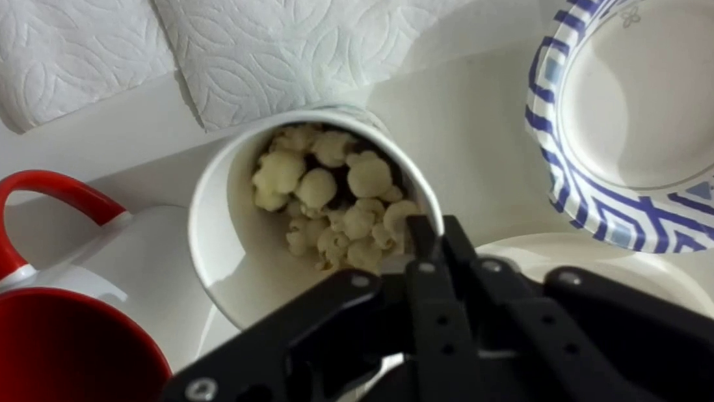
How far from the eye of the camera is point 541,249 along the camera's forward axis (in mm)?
252

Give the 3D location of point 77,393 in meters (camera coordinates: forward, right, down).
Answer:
(0.230, -0.135, 0.093)

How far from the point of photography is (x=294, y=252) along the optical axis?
0.208 metres

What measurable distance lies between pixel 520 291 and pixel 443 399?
49 millimetres

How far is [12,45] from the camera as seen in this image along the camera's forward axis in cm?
24.5

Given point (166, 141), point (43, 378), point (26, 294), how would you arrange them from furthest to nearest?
1. point (166, 141)
2. point (43, 378)
3. point (26, 294)

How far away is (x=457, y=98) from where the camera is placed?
24.8 cm

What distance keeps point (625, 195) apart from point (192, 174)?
9.22 inches

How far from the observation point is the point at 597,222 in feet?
0.747

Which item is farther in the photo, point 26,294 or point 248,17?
point 248,17

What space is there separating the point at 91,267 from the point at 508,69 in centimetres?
21.4

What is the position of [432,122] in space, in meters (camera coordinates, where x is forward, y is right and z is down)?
(0.253, 0.040, -0.042)

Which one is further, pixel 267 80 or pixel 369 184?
pixel 267 80

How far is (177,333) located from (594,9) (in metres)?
0.222

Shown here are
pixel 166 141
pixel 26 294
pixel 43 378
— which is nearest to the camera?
pixel 26 294

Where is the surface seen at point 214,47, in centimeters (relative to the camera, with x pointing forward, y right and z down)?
(24.2, -7.3, -7.9)

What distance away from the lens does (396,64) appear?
0.243 meters

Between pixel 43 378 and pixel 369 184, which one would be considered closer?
pixel 369 184

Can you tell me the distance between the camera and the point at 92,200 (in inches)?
9.82

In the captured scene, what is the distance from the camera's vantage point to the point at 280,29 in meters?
0.238

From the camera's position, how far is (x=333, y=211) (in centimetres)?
19.9

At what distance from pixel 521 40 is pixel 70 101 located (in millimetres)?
239

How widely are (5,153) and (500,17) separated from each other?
283 millimetres
